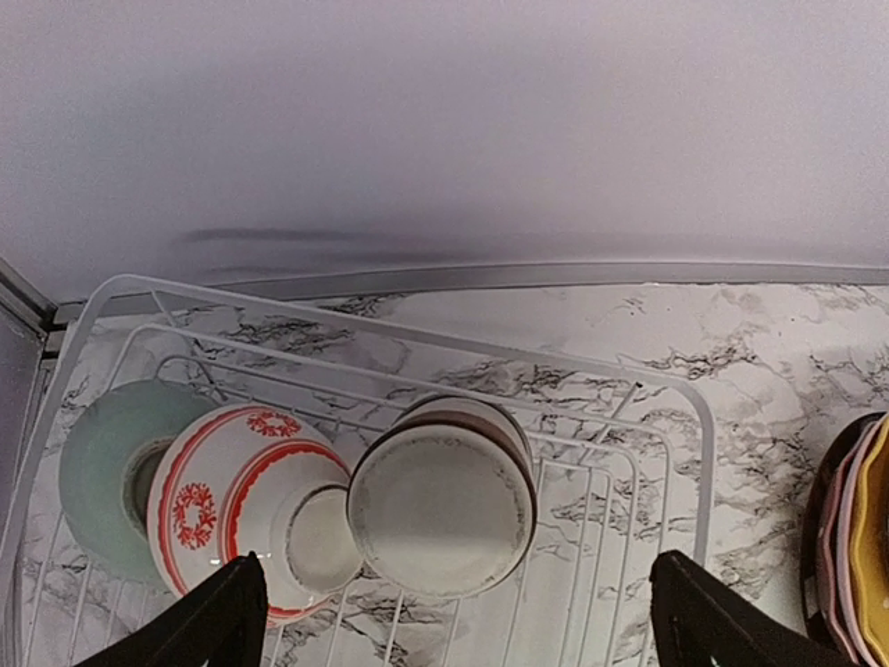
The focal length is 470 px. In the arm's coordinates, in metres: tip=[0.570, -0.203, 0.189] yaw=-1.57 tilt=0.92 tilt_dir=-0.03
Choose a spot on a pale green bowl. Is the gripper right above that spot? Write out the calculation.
Pale green bowl: pixel (118, 441)
Where the gripper would land: (454, 584)
Gap right in the image ≈ -0.154 m
Gap up in the image ≈ 0.049 m
Image right, in the arm's axes = (cos(yaw), sin(yaw)) = (cos(-1.57), sin(-1.57)) = (0.001, -1.000)
Image up, in the arm's axes = (-sin(yaw), cos(yaw)) = (1.000, 0.001)
Move = gap right × image right + gap up × image up = -0.154 × (0.001, -1.000) + 0.049 × (1.000, 0.001) = (0.049, 0.154) m
New position = tip + move = (0.570, -0.203) + (0.049, 0.154) = (0.619, -0.049) m
Distance to move = √(0.049² + 0.154²) = 0.162 m
Lined up (within 0.02 m)? 0.162 ≥ 0.02, so no
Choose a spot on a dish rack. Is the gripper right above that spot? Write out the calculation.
Dish rack: pixel (621, 437)
Where the gripper would land: (454, 584)
Gap right in the image ≈ 0.110 m
Gap up in the image ≈ 0.086 m
Image right, in the arm's axes = (cos(yaw), sin(yaw)) = (cos(-1.57), sin(-1.57)) = (0.001, -1.000)
Image up, in the arm's axes = (-sin(yaw), cos(yaw)) = (1.000, 0.001)
Move = gap right × image right + gap up × image up = 0.110 × (0.001, -1.000) + 0.086 × (1.000, 0.001) = (0.086, -0.110) m
New position = tip + move = (0.570, -0.203) + (0.086, -0.110) = (0.656, -0.313) m
Distance to move = √(0.086² + (-0.110)²) = 0.140 m
Lined up (within 0.02 m)? 0.140 ≥ 0.02, so no
